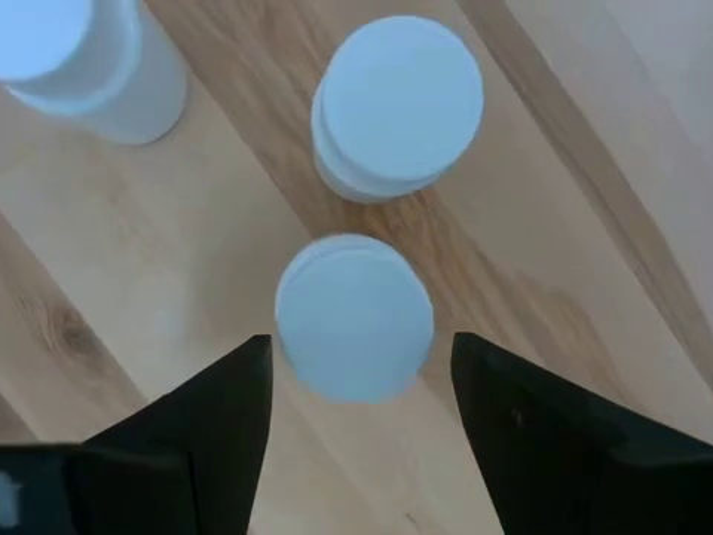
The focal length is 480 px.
**Point x=331, y=361 — depth in m? Return JSON.**
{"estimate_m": 0.107}

**What's the distance between point x=375, y=150 and point x=45, y=366 in m? Return JSON.**
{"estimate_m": 0.151}

**Point x=45, y=366 or point x=375, y=150, which one's closer? Return JSON.**
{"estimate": "point x=375, y=150"}

**How far does the camera sit from point x=602, y=31 in m? Return JSON.**
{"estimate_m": 0.177}

**How far from the camera would you say point x=192, y=280 is in m? Return JSON.**
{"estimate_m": 0.173}

